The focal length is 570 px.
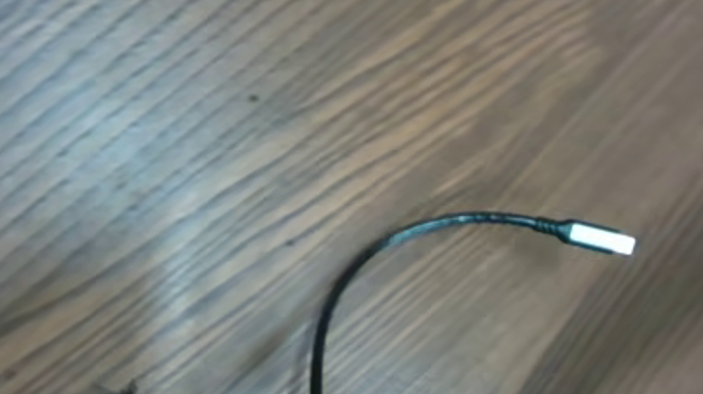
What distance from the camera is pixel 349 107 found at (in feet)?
0.828

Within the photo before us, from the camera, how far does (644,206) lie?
32.2cm

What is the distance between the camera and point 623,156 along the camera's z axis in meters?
0.318

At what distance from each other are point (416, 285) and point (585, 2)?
0.588 feet

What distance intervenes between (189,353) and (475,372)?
0.445ft

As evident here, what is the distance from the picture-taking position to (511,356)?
10.94 inches

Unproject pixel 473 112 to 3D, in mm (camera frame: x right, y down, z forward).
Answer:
(58, -40, 279)

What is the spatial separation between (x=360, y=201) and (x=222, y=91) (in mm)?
74

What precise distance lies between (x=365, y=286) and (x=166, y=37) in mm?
131

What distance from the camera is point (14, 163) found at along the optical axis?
19.6 centimetres

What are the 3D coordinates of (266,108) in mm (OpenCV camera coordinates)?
(-36, -36, 236)

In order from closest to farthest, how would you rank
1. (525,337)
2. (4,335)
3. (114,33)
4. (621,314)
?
(4,335) < (114,33) < (525,337) < (621,314)

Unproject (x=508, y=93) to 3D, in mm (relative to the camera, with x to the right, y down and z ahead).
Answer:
(77, -51, 288)

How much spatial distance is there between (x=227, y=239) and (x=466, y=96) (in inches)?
5.25

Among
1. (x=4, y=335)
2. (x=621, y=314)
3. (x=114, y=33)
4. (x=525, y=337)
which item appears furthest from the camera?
(x=621, y=314)

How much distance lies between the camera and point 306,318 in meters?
0.236

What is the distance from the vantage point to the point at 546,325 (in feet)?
0.945

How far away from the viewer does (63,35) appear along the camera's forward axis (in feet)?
0.678

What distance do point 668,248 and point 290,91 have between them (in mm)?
235

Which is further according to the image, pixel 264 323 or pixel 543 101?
pixel 543 101

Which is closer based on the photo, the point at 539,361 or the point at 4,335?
the point at 4,335

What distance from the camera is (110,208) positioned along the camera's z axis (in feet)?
0.683

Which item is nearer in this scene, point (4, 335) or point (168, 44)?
point (4, 335)
